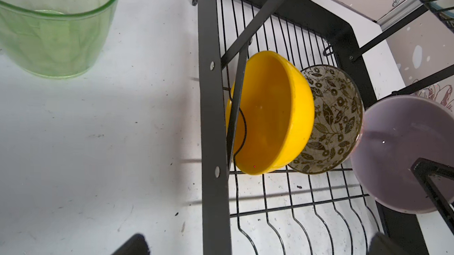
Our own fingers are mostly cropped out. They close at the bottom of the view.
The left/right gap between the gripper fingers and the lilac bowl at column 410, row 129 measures one hundred eighty millimetres to the right.
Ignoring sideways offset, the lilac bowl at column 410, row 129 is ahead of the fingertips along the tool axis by one hundred sixty-three millimetres.
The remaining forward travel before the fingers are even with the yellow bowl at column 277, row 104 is one hundred forty-nine millimetres.
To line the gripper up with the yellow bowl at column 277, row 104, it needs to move twenty-three millimetres to the right.
